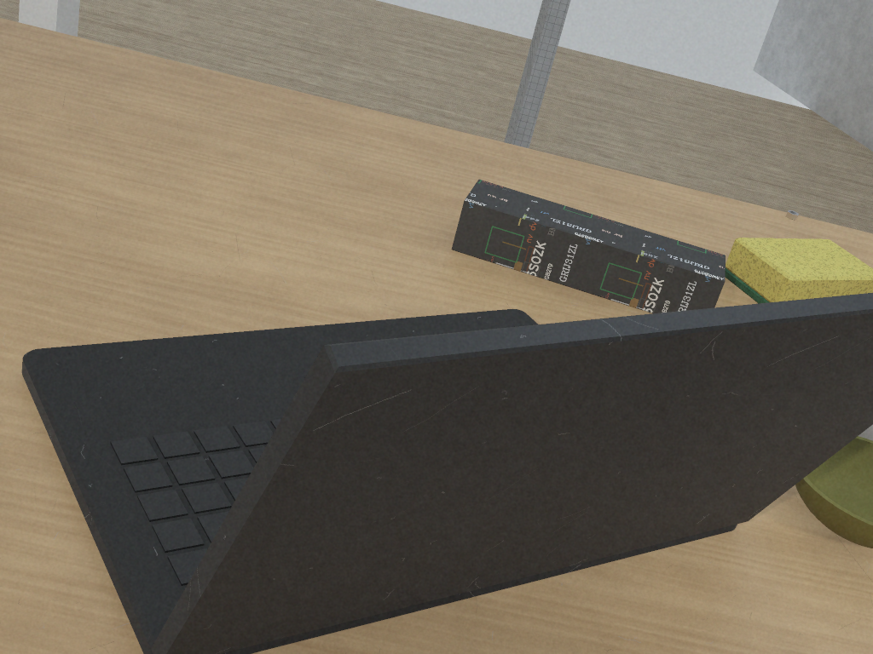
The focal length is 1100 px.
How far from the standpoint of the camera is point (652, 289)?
74.8 centimetres

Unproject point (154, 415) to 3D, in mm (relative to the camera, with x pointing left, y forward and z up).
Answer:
(129, 505, -41)

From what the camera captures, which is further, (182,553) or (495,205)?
(495,205)

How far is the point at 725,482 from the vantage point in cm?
47.0

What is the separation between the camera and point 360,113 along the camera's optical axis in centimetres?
98.4

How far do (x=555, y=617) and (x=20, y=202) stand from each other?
42.9 cm

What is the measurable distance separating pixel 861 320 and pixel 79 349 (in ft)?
1.180

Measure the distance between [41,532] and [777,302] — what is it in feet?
0.971

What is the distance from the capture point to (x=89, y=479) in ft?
1.498

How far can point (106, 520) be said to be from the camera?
1.436 ft

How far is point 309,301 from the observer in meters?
0.660

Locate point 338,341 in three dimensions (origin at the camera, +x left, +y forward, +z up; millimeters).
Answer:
(54, 602, -8)

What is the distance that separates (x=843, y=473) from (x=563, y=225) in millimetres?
250

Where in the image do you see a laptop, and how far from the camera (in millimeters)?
[432,454], 318 millimeters

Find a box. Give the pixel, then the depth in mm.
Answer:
(587, 251), 747 mm

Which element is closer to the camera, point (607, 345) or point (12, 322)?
point (607, 345)

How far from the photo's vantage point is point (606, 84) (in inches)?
183.84

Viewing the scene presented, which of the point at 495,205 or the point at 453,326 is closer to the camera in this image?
the point at 453,326

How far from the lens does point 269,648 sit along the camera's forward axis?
412 mm
